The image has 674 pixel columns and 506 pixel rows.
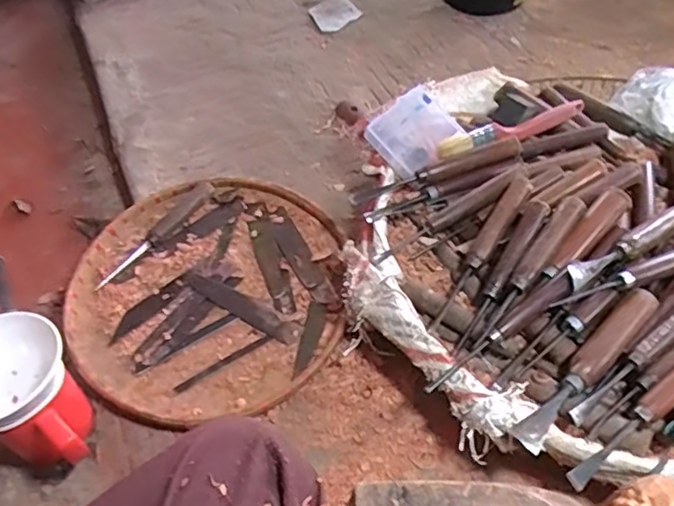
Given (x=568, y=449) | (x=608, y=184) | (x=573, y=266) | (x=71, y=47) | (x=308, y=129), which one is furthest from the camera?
(x=71, y=47)

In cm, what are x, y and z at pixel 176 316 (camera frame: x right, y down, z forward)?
(-16.8, 6.6, 61.4)

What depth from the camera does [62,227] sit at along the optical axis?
31.02 inches

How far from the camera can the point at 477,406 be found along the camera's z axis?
45.4cm

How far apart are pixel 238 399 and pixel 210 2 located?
686 millimetres

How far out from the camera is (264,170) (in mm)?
735

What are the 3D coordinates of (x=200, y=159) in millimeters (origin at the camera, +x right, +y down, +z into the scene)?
(-180, -123, 770)

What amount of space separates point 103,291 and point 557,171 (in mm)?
495

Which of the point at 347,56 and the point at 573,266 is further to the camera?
the point at 347,56

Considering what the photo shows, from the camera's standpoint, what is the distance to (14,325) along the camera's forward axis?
491 millimetres

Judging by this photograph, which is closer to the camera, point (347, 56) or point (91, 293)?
point (91, 293)

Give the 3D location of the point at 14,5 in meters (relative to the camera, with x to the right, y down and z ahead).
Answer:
(-0.633, -0.486, 1.150)

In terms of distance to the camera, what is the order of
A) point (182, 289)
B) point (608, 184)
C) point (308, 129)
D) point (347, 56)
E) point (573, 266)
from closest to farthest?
point (573, 266) < point (608, 184) < point (182, 289) < point (308, 129) < point (347, 56)

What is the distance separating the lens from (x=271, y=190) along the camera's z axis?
70.0 centimetres

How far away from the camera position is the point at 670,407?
43.8 cm

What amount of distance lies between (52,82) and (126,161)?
42.3cm

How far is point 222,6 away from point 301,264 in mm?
521

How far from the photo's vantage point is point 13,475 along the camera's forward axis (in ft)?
1.707

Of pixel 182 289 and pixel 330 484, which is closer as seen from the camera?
pixel 330 484

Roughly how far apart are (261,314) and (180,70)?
46.8cm

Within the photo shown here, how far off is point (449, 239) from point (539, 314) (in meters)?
0.117

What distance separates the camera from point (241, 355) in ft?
1.905

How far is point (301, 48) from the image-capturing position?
2.860ft
